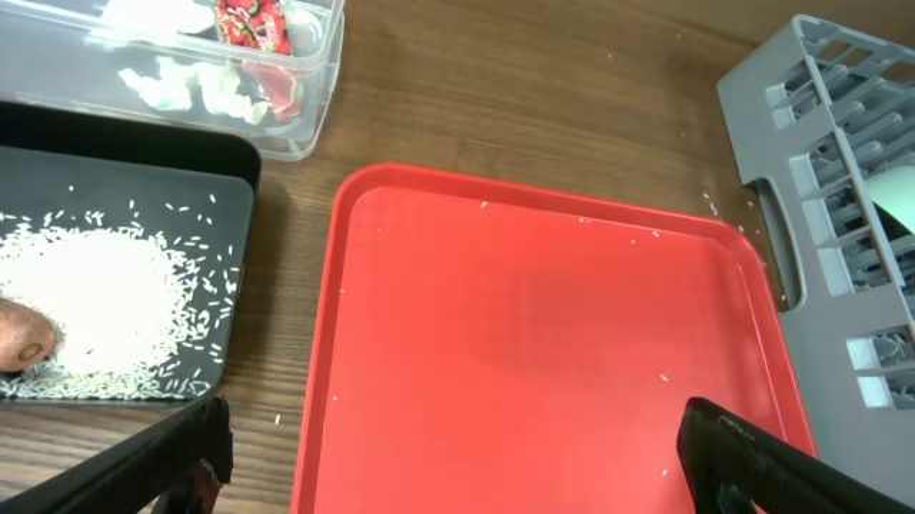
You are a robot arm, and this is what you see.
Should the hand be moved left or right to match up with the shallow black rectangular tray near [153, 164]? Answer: That's left.
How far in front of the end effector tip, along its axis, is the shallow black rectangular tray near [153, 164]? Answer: 26.3cm.
